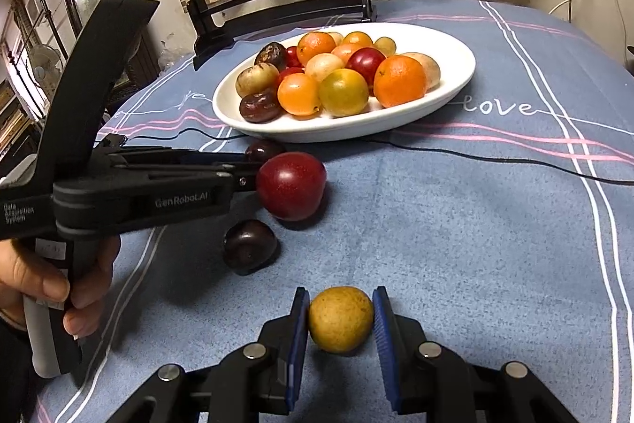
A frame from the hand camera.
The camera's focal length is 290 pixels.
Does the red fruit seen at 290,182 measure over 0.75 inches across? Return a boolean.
True

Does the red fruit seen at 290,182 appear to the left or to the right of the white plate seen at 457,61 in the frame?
Left.

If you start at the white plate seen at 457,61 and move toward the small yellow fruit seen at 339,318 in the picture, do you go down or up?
Down.

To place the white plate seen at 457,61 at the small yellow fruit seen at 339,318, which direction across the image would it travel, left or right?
Left.

